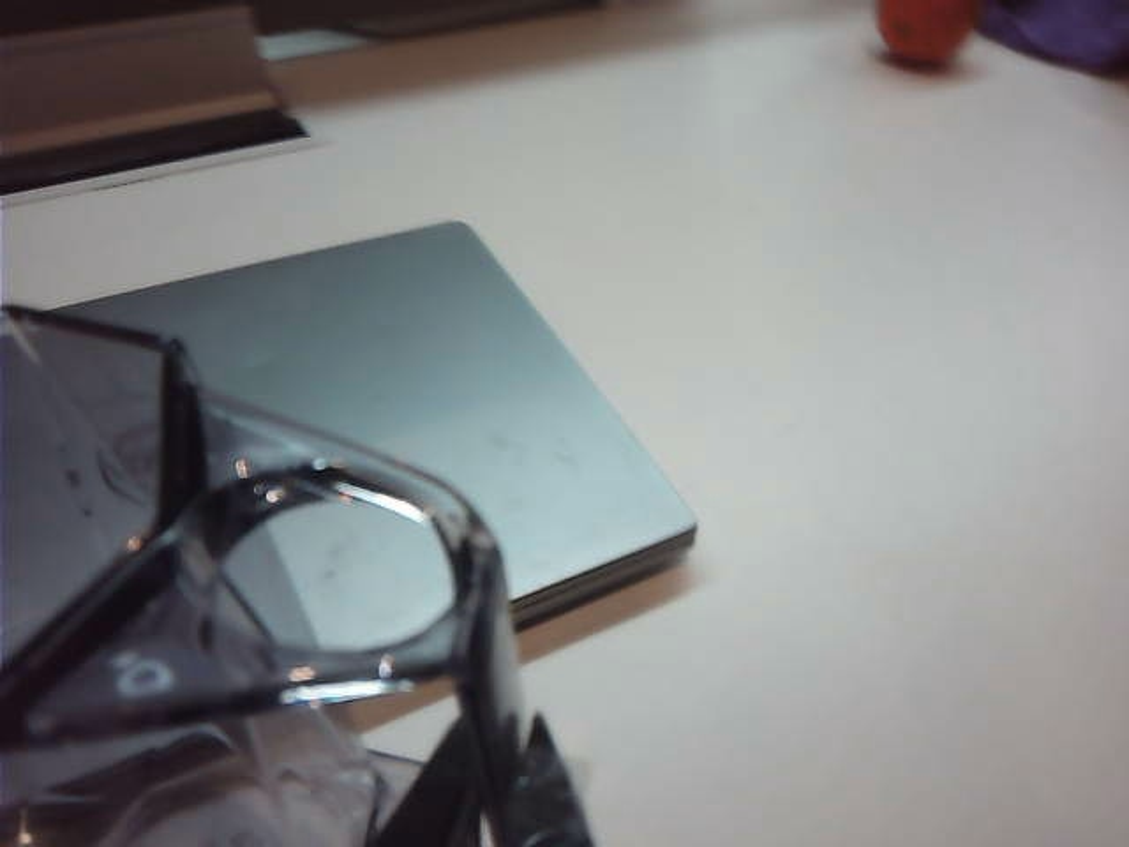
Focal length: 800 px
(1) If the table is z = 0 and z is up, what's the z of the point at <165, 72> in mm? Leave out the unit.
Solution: 23
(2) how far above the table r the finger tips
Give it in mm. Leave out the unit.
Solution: 143
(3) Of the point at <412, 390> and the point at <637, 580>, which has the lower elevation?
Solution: point at <637, 580>
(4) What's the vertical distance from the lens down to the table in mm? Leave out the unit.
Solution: 236
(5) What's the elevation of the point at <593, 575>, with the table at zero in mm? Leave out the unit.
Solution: 17
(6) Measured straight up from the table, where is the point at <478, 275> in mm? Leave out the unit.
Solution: 21
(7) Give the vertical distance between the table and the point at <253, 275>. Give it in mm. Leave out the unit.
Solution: 20
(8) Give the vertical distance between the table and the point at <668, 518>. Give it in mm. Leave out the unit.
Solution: 20
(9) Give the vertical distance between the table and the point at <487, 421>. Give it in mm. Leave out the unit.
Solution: 20
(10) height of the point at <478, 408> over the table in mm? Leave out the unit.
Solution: 20
